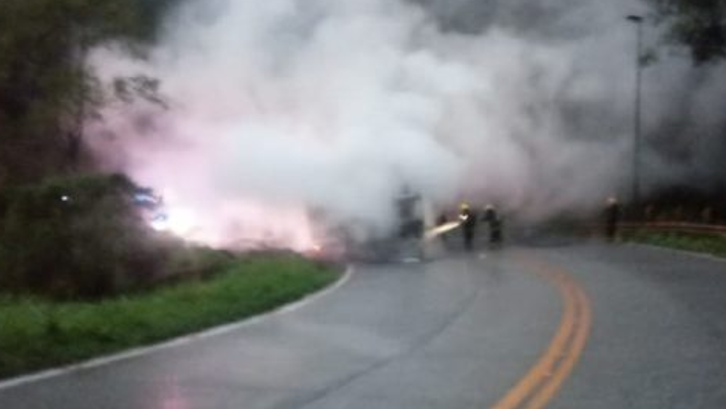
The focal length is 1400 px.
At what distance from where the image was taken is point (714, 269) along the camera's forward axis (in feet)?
96.0

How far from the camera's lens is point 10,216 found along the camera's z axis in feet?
82.4

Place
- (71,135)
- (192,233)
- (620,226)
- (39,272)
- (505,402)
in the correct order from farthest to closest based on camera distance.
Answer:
1. (620,226)
2. (71,135)
3. (192,233)
4. (39,272)
5. (505,402)

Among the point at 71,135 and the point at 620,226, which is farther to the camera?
the point at 620,226

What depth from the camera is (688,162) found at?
178 ft

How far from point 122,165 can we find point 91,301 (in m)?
14.6

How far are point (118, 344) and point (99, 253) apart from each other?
8.95 metres

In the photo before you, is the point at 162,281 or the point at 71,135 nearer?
the point at 162,281

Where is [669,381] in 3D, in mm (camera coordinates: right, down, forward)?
(2736, 1585, 12361)

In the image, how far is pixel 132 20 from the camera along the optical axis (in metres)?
42.9

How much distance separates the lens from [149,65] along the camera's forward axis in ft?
132

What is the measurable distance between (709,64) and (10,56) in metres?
22.5

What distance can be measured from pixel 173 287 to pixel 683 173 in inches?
1401

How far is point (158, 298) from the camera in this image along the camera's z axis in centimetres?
1886

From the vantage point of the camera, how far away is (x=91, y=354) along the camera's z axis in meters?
14.0

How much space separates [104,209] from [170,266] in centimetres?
237

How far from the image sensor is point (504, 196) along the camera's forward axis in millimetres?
44754

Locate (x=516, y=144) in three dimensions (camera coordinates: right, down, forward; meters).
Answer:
(4.62, -1.81, 41.93)

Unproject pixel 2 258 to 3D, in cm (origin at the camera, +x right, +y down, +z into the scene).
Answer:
(-617, 93, 2414)

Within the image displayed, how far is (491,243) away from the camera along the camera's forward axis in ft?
133

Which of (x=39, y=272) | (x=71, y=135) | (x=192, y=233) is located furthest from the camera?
(x=71, y=135)

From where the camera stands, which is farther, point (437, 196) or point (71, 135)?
point (71, 135)

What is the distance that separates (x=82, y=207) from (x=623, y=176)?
113 ft
